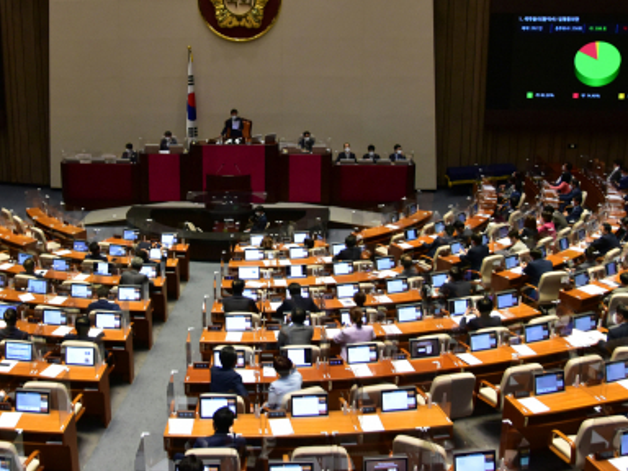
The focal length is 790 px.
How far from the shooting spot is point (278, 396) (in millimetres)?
7427

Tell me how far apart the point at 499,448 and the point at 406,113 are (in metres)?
13.5

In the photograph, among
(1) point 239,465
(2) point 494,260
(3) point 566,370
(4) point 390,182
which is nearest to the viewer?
(1) point 239,465

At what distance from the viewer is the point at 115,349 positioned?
30.8 ft

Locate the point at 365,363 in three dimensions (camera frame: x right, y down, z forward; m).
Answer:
(0.54, 1.37, 8.54)

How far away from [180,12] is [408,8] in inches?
224

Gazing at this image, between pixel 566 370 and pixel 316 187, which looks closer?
pixel 566 370

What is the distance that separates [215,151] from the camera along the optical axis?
18.6m

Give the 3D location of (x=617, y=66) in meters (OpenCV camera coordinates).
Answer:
(7.49, -4.21, 20.34)

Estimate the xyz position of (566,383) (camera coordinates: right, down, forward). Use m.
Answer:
(2.47, 1.46, 8.09)

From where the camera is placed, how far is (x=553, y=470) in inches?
312

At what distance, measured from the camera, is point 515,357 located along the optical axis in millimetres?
8796

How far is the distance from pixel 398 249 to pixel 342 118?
7.01 metres

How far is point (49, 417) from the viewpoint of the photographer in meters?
7.23

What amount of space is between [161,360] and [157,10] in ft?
39.3

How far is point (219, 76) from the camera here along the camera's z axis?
66.3 ft

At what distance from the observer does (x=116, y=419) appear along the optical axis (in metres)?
8.82

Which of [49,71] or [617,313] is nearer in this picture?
[617,313]

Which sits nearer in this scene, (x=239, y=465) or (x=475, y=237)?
(x=239, y=465)

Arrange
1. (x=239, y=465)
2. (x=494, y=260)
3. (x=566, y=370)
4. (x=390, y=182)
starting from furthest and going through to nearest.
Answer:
(x=390, y=182), (x=494, y=260), (x=566, y=370), (x=239, y=465)

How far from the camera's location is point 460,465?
20.9ft

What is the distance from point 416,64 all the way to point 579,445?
1464cm

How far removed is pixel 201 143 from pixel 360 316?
11.0 meters
